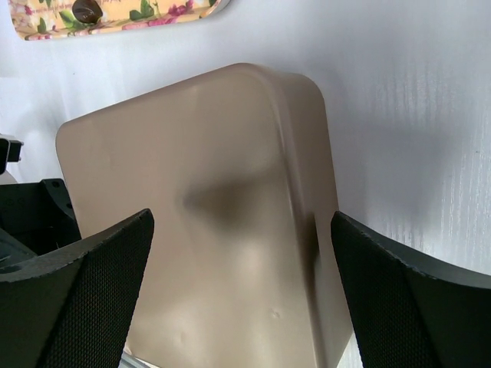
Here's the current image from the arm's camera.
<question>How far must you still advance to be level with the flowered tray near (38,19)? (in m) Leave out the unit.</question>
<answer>0.254</answer>
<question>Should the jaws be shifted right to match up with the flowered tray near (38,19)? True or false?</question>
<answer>false</answer>
